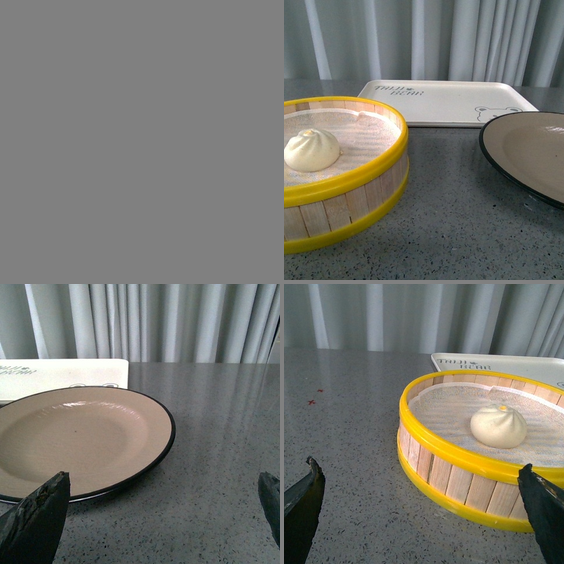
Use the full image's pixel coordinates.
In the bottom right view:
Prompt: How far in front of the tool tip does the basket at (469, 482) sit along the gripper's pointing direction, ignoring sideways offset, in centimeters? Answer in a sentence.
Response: Along where the gripper points, the separation between its tips and the basket at (469, 482) is 6.2 cm.

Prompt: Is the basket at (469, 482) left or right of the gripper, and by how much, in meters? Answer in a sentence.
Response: Taken left-right from the claw, the basket at (469, 482) is located 0.047 m to the right.

